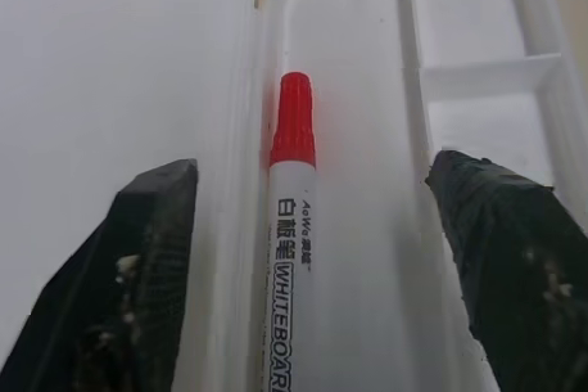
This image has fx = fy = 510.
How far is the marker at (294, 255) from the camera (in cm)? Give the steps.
Physical size ≈ 1.2 cm
Edges: (269, 254), (314, 256)
Size in the image = √((314 - 269)² + (256 - 254)²) = 45 px
Distance from the camera = focal length × physical size / size in the image = 510 × 1.2 / 45 = 13.6 cm
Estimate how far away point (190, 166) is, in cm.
11.4
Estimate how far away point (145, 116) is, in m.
0.142
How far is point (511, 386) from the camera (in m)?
0.070
